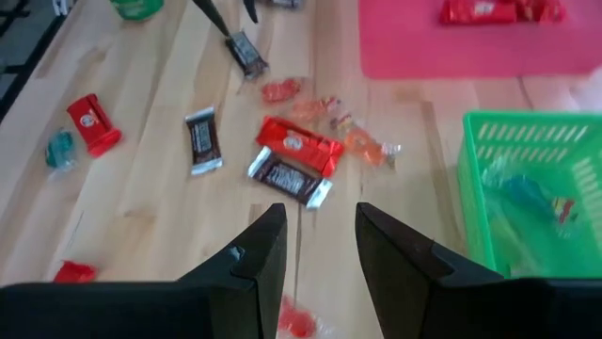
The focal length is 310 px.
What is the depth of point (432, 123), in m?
0.30
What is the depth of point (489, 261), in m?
0.18
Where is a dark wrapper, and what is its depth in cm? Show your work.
Pixel: (273, 172)
Opposite edges: (255, 160), (324, 198)
Size in pixels = √((324 − 255)² + (198 − 160)²) = 79 px
Real size ≈ 7.4 cm
Distance from the camera = focal length × real size / size in pixels = 310 × 7.4 / 79 = 29.0 cm
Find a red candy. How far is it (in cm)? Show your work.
Pixel: (295, 142)
Opposite edges: (293, 157), (306, 130)
Size in pixels = √((306 − 293)² + (157 − 130)²) = 30 px
Real size ≈ 2.9 cm
Distance from the camera = focal length × real size / size in pixels = 310 × 2.9 / 30 = 30.0 cm
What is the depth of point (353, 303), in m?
0.23
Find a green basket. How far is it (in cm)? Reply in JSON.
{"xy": [548, 142], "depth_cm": 24.3}
